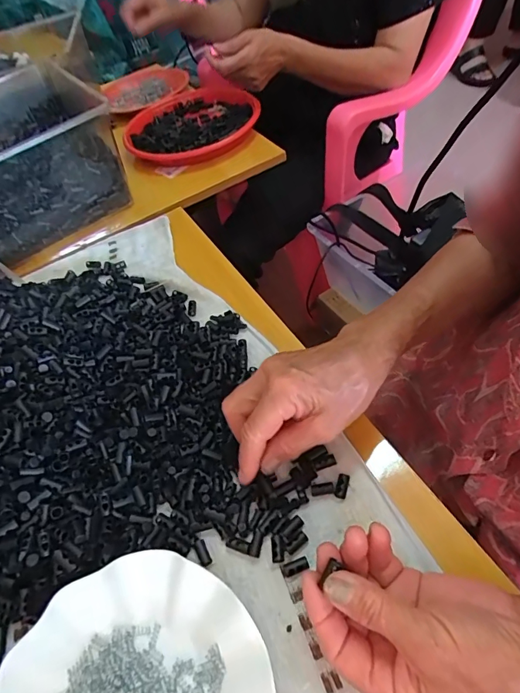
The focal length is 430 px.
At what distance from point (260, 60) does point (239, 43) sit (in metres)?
0.040

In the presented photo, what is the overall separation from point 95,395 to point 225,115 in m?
0.601

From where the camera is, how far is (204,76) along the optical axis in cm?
96.6

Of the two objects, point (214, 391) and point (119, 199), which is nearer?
point (214, 391)

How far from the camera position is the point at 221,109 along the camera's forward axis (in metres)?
0.798

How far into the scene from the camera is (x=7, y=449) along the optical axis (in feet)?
1.175

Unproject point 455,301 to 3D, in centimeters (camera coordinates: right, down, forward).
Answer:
(16.7, -3.8, 36.3)

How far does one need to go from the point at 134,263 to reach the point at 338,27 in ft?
1.862

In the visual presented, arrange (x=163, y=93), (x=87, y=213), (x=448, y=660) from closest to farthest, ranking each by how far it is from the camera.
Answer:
(x=448, y=660), (x=87, y=213), (x=163, y=93)

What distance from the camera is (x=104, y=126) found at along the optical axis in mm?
818

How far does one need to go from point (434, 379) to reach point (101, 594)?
1.190 ft

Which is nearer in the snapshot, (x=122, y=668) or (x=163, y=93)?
(x=122, y=668)

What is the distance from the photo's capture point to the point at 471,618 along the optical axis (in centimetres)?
23.6

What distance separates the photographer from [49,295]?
47.9cm

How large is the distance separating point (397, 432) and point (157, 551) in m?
0.272

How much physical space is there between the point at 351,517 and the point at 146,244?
0.438 m

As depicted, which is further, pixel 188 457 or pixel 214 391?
pixel 214 391

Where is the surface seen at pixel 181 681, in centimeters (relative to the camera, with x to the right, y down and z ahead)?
(-5.1, 22.1, 28.1)

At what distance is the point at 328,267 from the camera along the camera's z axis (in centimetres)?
84.9

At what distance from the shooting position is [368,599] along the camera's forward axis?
244 millimetres

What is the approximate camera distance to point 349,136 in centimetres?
72.9

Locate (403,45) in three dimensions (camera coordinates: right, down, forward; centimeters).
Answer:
(25.7, -53.8, 76.2)

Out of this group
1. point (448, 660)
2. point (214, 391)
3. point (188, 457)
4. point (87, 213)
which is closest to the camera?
point (448, 660)
